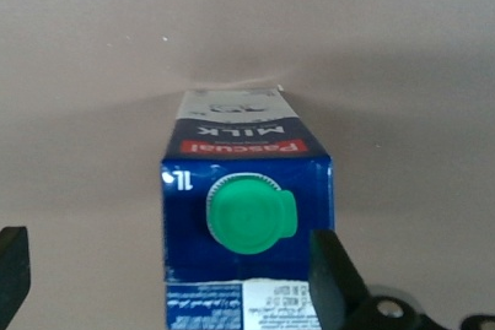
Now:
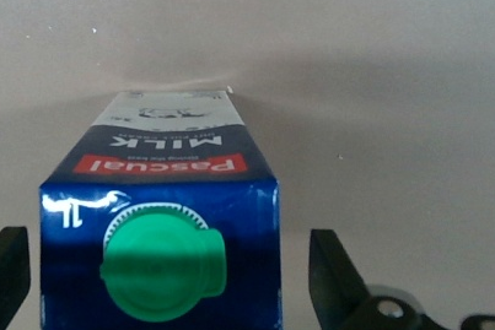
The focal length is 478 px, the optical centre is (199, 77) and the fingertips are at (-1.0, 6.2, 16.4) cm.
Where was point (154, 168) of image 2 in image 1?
[237, 149]
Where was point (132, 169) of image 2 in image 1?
[221, 150]
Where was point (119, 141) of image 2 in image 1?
[204, 130]
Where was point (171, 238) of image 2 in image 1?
[257, 196]
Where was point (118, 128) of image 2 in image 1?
[199, 120]
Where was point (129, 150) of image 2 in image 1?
[214, 137]
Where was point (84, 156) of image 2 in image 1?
[183, 141]
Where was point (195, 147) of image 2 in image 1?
[264, 135]
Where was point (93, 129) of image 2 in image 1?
[180, 121]
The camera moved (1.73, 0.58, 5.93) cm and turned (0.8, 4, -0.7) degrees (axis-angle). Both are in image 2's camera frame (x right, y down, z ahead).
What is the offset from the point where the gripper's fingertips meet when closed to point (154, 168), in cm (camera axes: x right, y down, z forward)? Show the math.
Match in image 1: (237, 149)
Lens distortion: small
Corrected for the turn = (237, 149) rotated by (-0.8, -4, 0.7) degrees = (203, 156)
Shift in x = 203 - 154 = 49 px
Pixels from centre = 203 - 199 = 4 px
Depth = (focal length · move right - pixels from centre · move ahead) / shift = (478 · 1.73 - 4 · 5.93) / 49 = (826.94 - 23.72) / 49 = 803.22 / 49 = 16.4 cm
Right of the camera = (x - centre x) · depth / focal length = (154 - 199) · 16.4 / 478 = -1.5 cm
Down from the camera = (y - centre y) · depth / focal length = (168 - 77) · 16.4 / 478 = 3.1 cm
From the fingertips = (right, down, depth) - fingertips = (-1.5, 3.1, 16.4) - (-1.0, 6.2, 16.4) = (-0.5, -3.1, 0.0) cm
Would the fingertips close on that exact spot? no
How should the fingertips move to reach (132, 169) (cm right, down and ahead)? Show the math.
Match in image 1: (221, 150)
Lens distortion: small
Corrected for the turn = (221, 150) rotated by (-0.8, -4, 0.7) degrees = (187, 157)
Shift in x = 187 - 132 = 55 px
Pixels from centre = 187 - 199 = -12 px
Depth = (focal length · move right - pixels from centre · move ahead) / shift = (478 · 1.73 - (-12) · 5.93) / 55 = (826.94 - (-71.16)) / 55 = 898.1 / 55 = 16.3 cm
Right of the camera = (x - centre x) · depth / focal length = (132 - 199) · 16.3 / 478 = -2.3 cm
Down from the camera = (y - centre y) · depth / focal length = (169 - 77) · 16.3 / 478 = 3.1 cm
From the fingertips = (right, down, depth) - fingertips = (-2.3, 3.1, 16.3) - (-1.0, 6.2, 16.4) = (-1.3, -3.1, -0.1) cm
Would the fingertips close on that exact spot? no
